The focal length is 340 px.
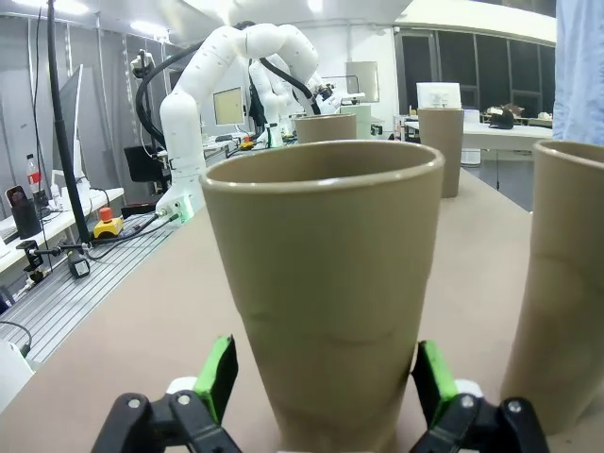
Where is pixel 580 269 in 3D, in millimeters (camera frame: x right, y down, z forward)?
(118, 13, 108)

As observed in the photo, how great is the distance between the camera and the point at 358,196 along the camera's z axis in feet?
0.277

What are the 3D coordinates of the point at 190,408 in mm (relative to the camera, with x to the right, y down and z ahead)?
(-34, 51, 90)

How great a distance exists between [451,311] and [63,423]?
0.346 meters

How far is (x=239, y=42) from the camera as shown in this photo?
92.0 centimetres

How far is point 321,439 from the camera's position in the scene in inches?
5.35

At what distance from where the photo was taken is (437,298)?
1.007 ft

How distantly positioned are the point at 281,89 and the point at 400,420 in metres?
2.759

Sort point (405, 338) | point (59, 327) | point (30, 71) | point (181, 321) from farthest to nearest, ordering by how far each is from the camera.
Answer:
point (30, 71)
point (59, 327)
point (181, 321)
point (405, 338)

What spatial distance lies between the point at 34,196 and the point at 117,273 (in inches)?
31.31

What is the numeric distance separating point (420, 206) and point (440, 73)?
6.358m

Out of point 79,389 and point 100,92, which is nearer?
point 79,389

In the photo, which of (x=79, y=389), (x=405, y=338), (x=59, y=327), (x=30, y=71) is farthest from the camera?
(x=30, y=71)

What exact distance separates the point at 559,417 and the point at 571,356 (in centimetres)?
5.0

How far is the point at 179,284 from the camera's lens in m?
0.382

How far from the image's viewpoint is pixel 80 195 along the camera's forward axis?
954 mm

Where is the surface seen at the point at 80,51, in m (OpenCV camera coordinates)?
(-2.710, -2.280, 3.057)

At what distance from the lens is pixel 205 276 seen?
395 mm

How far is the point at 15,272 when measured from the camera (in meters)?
0.697

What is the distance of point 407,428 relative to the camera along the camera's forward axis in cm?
18.0

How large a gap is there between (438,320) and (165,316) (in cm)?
26.6

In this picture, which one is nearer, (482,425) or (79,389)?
(482,425)

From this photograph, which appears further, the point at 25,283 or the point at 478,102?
the point at 478,102
